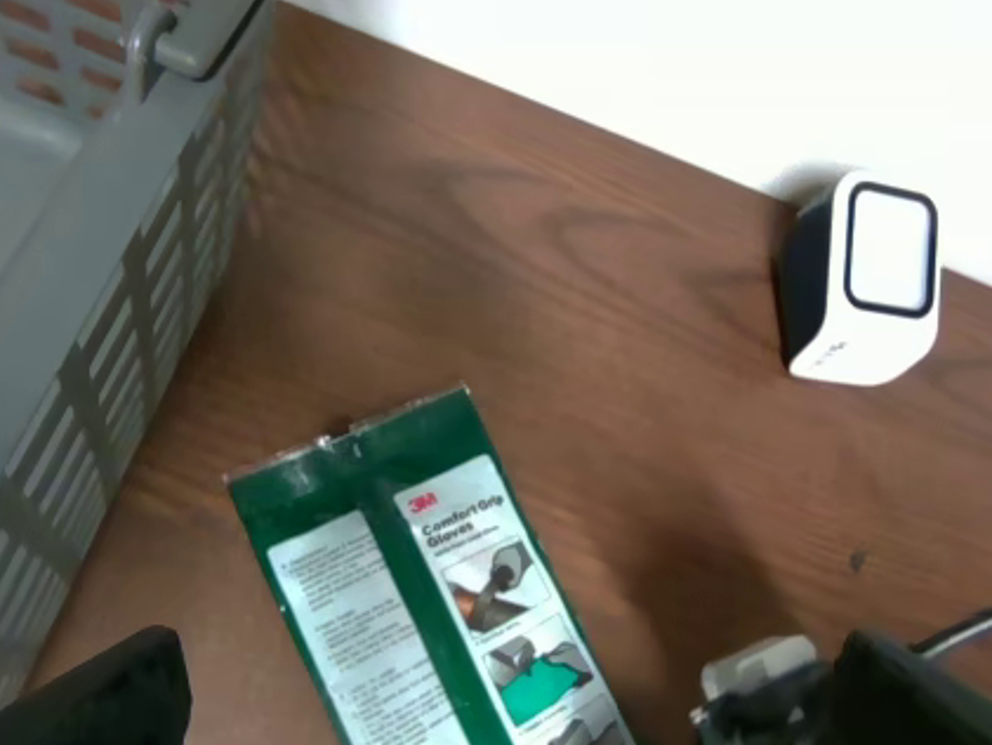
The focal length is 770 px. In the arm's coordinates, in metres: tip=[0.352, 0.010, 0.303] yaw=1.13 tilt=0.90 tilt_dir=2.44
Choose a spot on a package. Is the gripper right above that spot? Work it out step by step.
Package: at (406, 567)
Spot straight below the gripper: (298, 711)
Error right in the picture ~ 0.049 m
Error up in the picture ~ 0.073 m
Picture right, in the arm's axes = (cos(yaw), sin(yaw)) = (cos(1.13), sin(1.13)) = (0.427, 0.904)
Picture up, in the arm's axes = (-sin(yaw), cos(yaw)) = (-0.904, 0.427)
Move = error right * picture right + error up * picture up = 0.049 * (0.427, 0.904) + 0.073 * (-0.904, 0.427) = (-0.045, 0.075) m
New position = tip + move = (0.352, 0.010) + (-0.045, 0.075) = (0.307, 0.085) m
Distance to move = sqrt((-0.045)**2 + 0.075**2) = 0.087 m
Lined up (within 0.02 m)? 0.087 >= 0.02, so no
